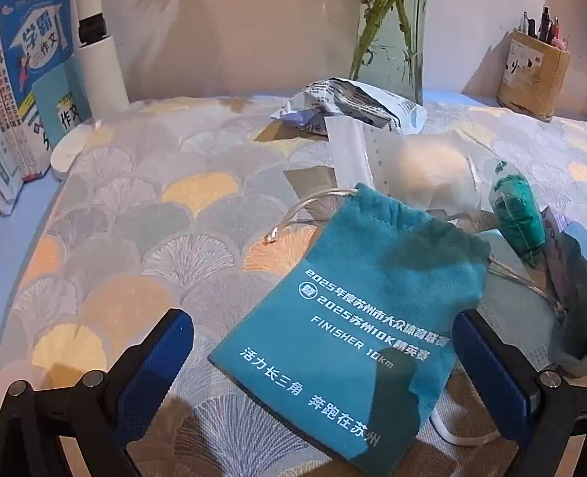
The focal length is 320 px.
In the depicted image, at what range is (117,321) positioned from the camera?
5.88 inches

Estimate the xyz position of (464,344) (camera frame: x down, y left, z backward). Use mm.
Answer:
(38, -58, -94)

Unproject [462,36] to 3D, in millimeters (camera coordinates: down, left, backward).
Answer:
(-279, -229, -324)

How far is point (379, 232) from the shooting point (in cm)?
16.5

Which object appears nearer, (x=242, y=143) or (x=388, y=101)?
(x=388, y=101)

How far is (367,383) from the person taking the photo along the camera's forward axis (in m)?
0.121

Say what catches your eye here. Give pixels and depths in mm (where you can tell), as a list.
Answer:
- teal drawstring pouch [356,325]: 145 mm
- patterned mat [144,237]: 191 mm
- glass vase [392,32]
- white lamp post [98,48]: 246 mm
- crumpled packet [356,112]
- pen holder [533,81]: 295 mm

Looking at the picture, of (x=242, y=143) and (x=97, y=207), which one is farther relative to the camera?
(x=242, y=143)

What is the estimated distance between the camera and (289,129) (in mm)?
282

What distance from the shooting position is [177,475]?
99 mm

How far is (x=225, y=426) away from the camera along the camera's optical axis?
0.116m

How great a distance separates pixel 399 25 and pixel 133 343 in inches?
14.69

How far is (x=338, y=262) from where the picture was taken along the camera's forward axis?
0.552 ft

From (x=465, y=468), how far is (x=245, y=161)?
9.78 inches

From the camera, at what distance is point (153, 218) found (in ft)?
0.667

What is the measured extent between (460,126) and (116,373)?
34.4cm

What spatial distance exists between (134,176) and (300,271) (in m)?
0.165

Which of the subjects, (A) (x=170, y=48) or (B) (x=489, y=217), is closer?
(B) (x=489, y=217)
